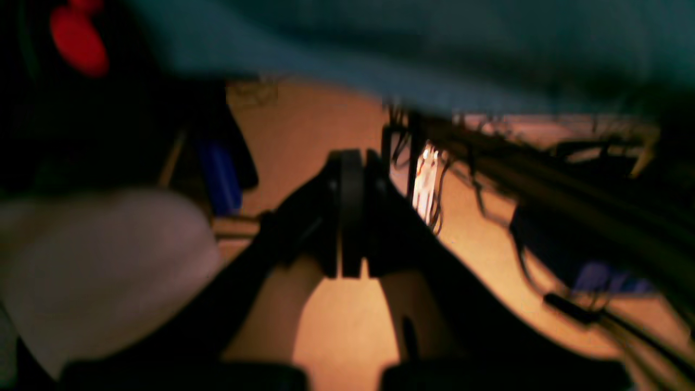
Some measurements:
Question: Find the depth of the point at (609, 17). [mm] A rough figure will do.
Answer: 122

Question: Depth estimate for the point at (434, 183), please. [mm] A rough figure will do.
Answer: 900

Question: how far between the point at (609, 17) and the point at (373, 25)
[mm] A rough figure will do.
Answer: 100

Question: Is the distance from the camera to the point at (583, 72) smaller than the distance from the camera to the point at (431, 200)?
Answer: Yes

